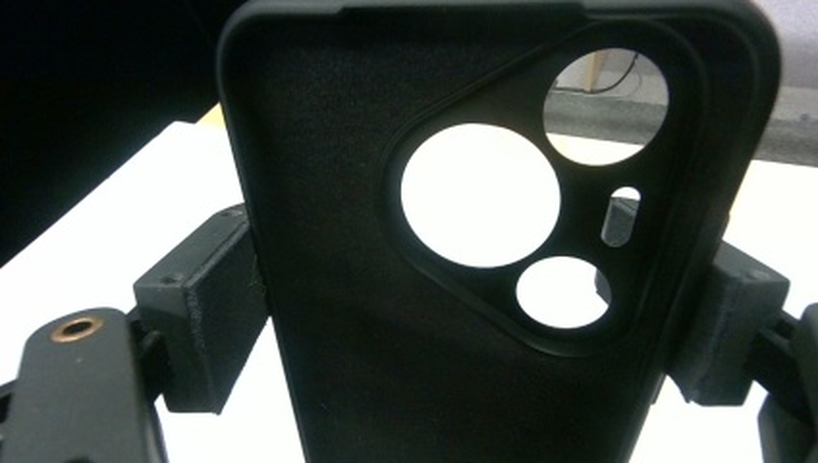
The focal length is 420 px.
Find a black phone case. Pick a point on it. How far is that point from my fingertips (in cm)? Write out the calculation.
Where the fingertips would meet: at (441, 263), depth ≈ 11.2 cm
Black phone case: at (433, 379), depth ≈ 8.6 cm
Forward = object depth − fingertip depth = 8.6 − 11.2 = -2.6 cm
Right of the fingertips ≈ -0.4 cm
Down from the fingertips ≈ 2.2 cm
Total distance = √(forward² + right² + down²) = √((-2.6)² + (-0.4)² + 2.2²) = 3.4 cm
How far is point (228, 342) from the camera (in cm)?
7.8
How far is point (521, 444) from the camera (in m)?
0.091
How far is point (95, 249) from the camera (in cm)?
47.7
